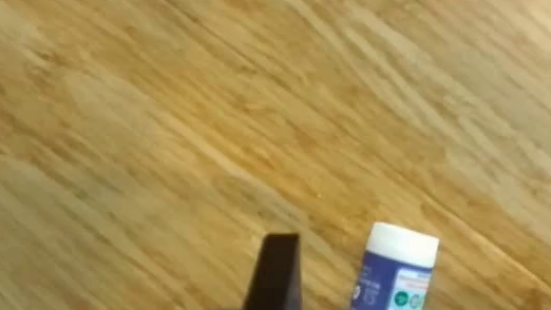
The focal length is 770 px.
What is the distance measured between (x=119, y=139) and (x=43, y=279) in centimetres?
6.0

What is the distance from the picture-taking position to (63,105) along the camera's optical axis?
0.304 m

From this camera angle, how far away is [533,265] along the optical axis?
25.1cm

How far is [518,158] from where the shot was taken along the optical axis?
0.838ft

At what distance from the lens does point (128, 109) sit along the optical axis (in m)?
0.297

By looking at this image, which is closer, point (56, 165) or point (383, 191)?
point (383, 191)

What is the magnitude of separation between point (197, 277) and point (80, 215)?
0.051 meters

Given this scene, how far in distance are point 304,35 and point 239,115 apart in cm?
3.7

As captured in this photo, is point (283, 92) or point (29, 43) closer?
point (283, 92)

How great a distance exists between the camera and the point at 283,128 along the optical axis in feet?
0.916

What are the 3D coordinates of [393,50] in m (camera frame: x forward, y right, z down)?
(0.271, 0.042, -0.037)

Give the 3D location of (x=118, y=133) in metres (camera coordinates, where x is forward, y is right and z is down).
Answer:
(0.297, -0.057, -0.008)

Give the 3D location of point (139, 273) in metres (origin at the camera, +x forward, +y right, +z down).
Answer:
(0.290, -0.049, 0.044)

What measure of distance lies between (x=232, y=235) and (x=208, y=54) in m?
0.067

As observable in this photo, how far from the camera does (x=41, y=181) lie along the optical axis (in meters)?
0.304

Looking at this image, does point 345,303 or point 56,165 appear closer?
point 345,303

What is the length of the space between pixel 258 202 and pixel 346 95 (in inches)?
1.96

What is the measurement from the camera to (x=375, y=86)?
271mm

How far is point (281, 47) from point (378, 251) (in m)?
0.084

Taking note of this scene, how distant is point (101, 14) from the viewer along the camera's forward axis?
303 millimetres

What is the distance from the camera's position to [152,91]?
29.4 cm
